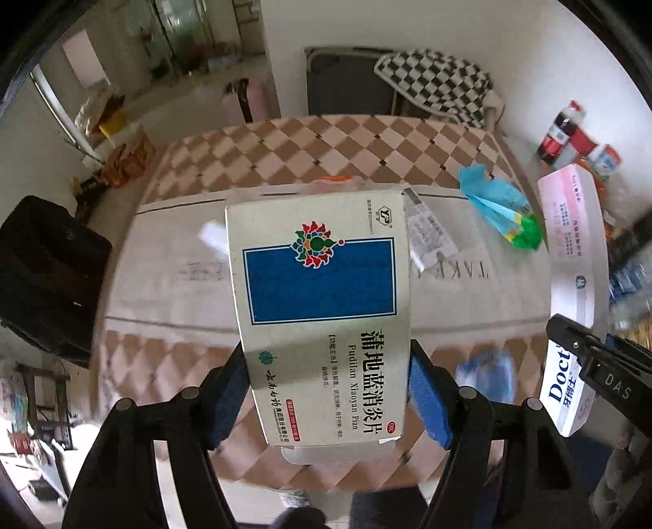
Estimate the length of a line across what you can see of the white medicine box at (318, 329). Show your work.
Real size ~ 6.7 cm
Edge pixels: (239, 337), (410, 321)
Size in the image = sqrt((410 - 239)**2 + (337 - 321)**2) = 172 px
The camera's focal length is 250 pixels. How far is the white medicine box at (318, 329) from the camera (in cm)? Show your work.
Distance from the camera = focal length * real size / size in the image = 250 * 6.7 / 172 = 9.7 cm
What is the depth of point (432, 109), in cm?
80.0
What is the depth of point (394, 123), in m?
0.479
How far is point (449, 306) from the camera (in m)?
0.320
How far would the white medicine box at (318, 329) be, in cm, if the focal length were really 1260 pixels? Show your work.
Distance from the camera = focal length * real size / size in the image = 1260 * 6.7 / 172 = 49.1 cm
